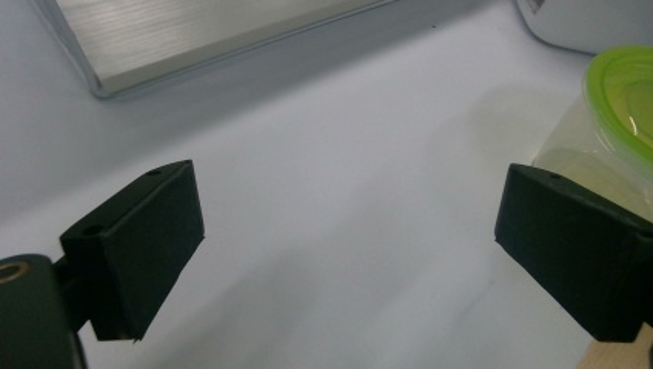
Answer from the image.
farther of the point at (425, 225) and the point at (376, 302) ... the point at (425, 225)
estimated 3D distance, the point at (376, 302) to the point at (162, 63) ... 0.166 metres
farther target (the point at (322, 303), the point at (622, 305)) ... the point at (322, 303)
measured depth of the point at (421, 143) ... 0.198 metres
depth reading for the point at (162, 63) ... 0.182 metres
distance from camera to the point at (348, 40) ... 0.241 metres
